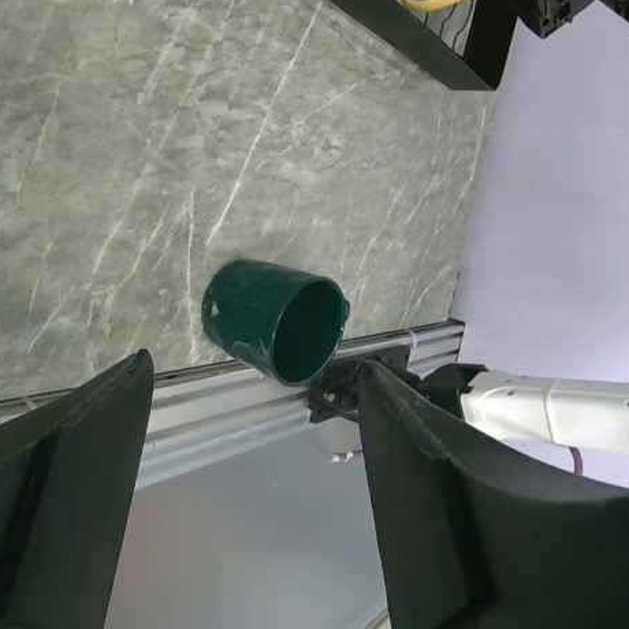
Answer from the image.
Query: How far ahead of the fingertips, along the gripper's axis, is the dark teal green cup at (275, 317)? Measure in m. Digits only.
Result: 0.157
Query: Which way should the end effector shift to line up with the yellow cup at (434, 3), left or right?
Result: right
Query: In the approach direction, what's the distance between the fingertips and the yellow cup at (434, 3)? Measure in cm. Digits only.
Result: 39.3
